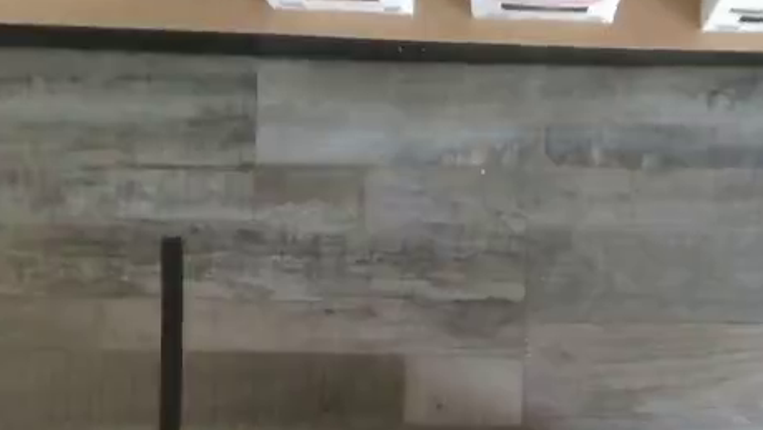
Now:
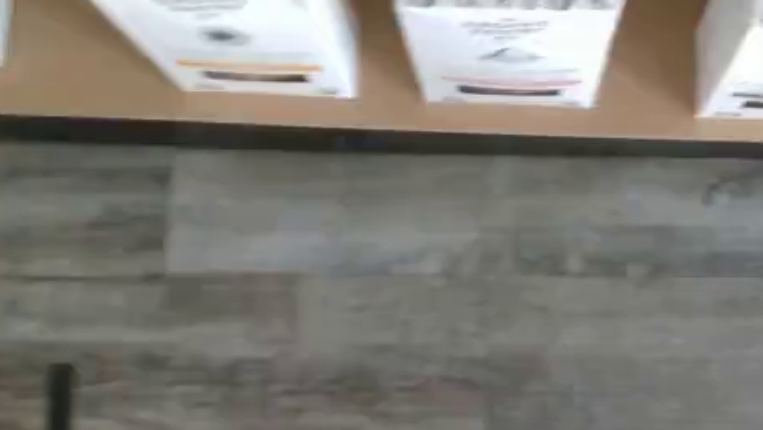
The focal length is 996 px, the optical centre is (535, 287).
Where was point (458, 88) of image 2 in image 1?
[502, 6]
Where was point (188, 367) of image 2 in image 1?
[277, 241]
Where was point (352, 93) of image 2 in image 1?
[411, 10]
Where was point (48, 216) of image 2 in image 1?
[158, 115]
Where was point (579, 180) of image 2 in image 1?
[602, 84]
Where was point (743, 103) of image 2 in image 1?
[740, 18]
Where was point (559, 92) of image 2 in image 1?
[586, 8]
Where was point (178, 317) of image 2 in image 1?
[268, 200]
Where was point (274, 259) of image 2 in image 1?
[346, 152]
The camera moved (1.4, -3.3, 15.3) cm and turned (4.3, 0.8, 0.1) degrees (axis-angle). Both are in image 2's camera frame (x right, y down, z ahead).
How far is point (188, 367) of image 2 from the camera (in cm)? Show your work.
Match in image 1: (277, 241)
Lens distortion: small
Without the rotation = (277, 241) rotated by (-4.3, -0.8, -0.1) degrees = (262, 316)
Parallax in x = 262 - 188 = 74 px
Pixels from centre = 262 - 535 = -273 px
Depth = (focal length * move right - pixels from centre * move ahead) / parallax = (996 * 1.4 - (-273) * 15.3) / 74 = (1394.4 - (-4176.9)) / 74 = 5571.3 / 74 = 75.3 cm
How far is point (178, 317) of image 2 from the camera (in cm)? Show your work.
Match in image 1: (268, 200)
Lens distortion: small
Without the rotation = (268, 200) rotated by (-4.3, -0.8, -0.1) degrees = (254, 275)
Parallax in x = 254 - 178 = 76 px
Pixels from centre = 254 - 535 = -281 px
Depth = (focal length * move right - pixels from centre * move ahead) / parallax = (996 * 1.4 - (-281) * 15.3) / 76 = (1394.4 - (-4299.3)) / 76 = 5693.7 / 76 = 74.9 cm
